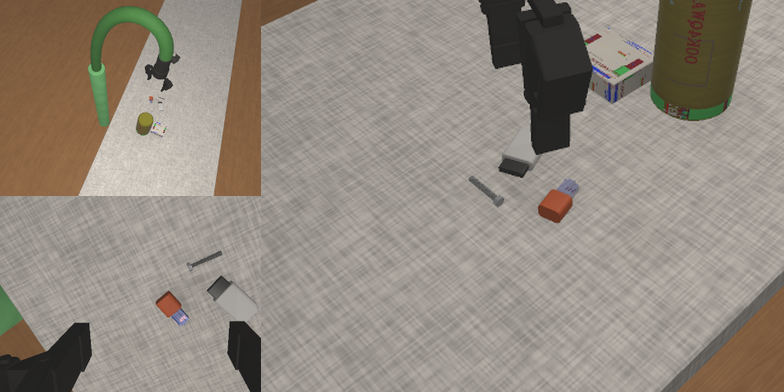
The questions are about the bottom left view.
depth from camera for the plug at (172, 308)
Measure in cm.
Around 24.0 centimetres.

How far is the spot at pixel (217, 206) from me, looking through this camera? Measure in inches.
Around 8.6 inches.

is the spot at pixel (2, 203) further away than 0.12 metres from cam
Yes.

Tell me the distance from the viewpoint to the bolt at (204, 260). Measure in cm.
Around 22.9 centimetres.

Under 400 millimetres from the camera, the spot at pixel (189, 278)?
Yes.

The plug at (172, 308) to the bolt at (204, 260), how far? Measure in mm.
Around 54 millimetres.

